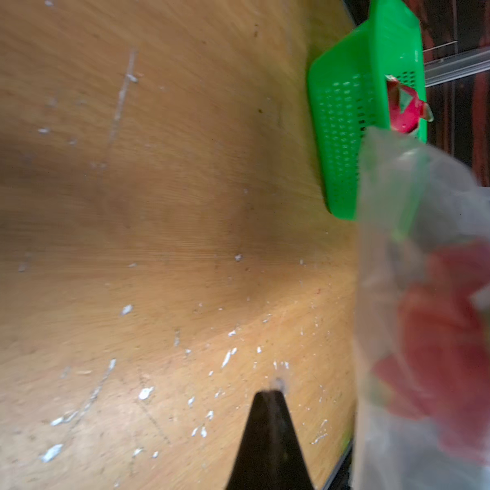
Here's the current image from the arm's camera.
### Range to the bright green plastic basket @ (380, 50)? Answer in cm.
26.3 centimeters

### Left/right offset of the bright green plastic basket @ (380, 50) with respect to the end effector? Answer in cm.
right: 11.2 centimeters

### in gripper-cam coordinates, is the bright green plastic basket @ (380, 50) an up move or a down move?
up

